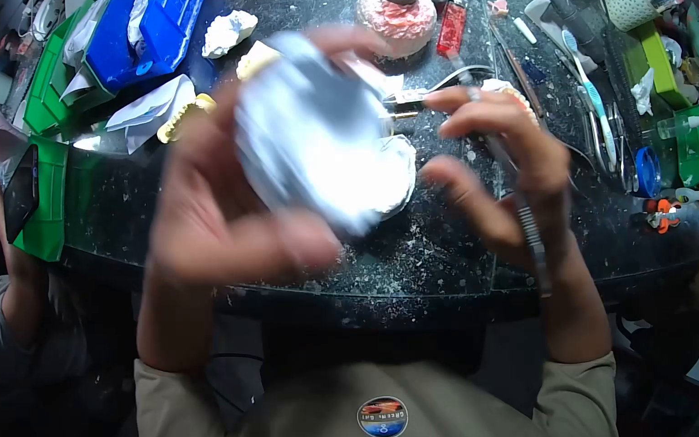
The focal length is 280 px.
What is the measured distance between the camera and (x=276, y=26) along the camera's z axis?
0.234 meters

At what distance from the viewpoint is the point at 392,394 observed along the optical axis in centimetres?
24.4

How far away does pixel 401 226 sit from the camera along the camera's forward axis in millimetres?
238

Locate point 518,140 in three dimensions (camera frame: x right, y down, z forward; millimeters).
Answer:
(82, -38, 114)

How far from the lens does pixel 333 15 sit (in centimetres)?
23.2

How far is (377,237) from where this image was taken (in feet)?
0.786

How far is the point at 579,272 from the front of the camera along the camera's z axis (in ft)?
0.522

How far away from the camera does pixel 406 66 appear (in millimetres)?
236

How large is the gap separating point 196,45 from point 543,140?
32.8 cm

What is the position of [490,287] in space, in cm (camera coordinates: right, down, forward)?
(13.7, 6.8, 24.3)

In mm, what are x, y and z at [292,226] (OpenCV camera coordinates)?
(-17, 3, 82)

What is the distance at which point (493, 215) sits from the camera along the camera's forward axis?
14.3 centimetres

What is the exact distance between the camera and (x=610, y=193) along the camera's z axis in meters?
0.238
